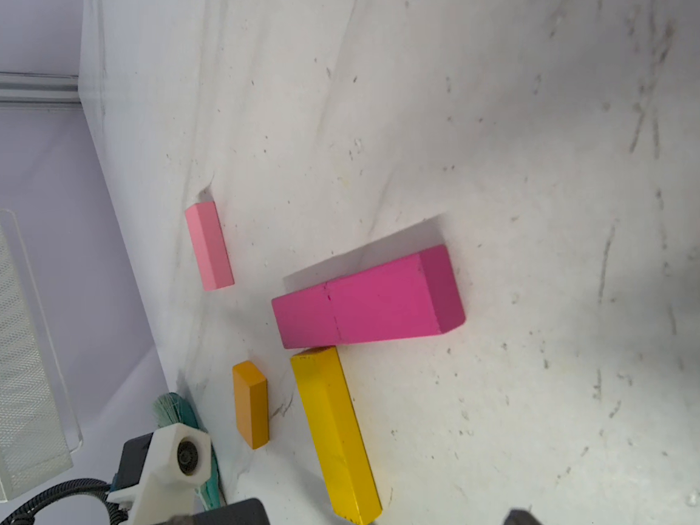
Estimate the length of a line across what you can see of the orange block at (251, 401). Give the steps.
Actual span ≈ 6.9 cm
Opposite edges: (248, 361), (255, 449)
Span in the image = √((255 − 248)² + (449 − 361)²) = 88 px
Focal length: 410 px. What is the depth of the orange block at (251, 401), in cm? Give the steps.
Distance from the camera = focal length × actual span ÷ span in the image = 410 × 6.9 ÷ 88 = 32.1 cm
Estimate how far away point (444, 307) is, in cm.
14.9
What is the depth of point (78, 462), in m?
0.593
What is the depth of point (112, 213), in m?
0.649
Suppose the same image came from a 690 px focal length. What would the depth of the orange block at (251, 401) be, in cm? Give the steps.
Distance from the camera = focal length × actual span ÷ span in the image = 690 × 6.9 ÷ 88 = 54.1 cm
